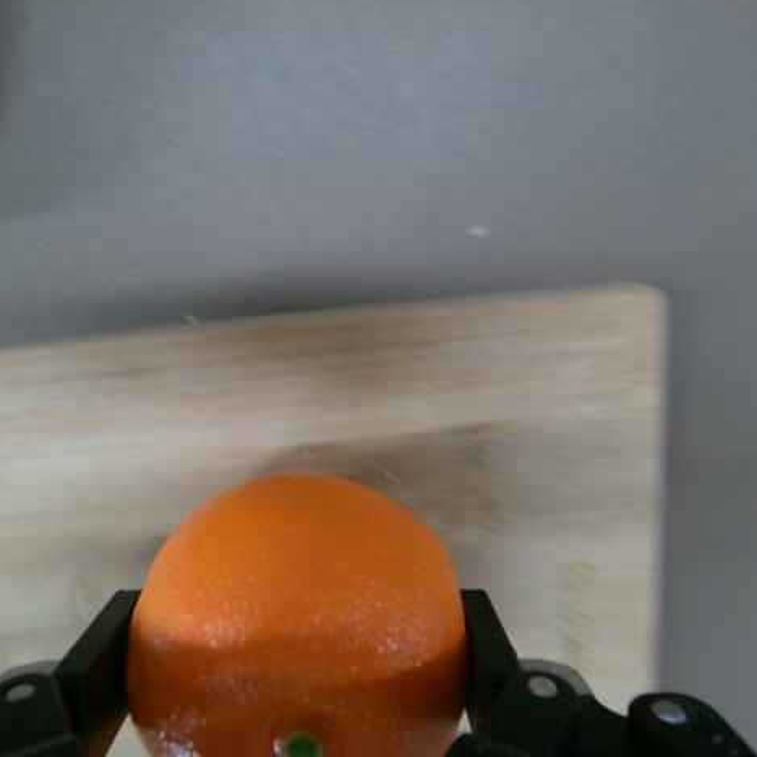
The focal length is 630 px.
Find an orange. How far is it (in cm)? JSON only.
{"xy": [297, 628], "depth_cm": 11.3}
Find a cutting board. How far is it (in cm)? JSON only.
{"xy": [503, 415], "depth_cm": 18.3}
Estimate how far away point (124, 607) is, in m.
0.14
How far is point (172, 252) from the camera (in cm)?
18.2
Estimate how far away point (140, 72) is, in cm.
17.1
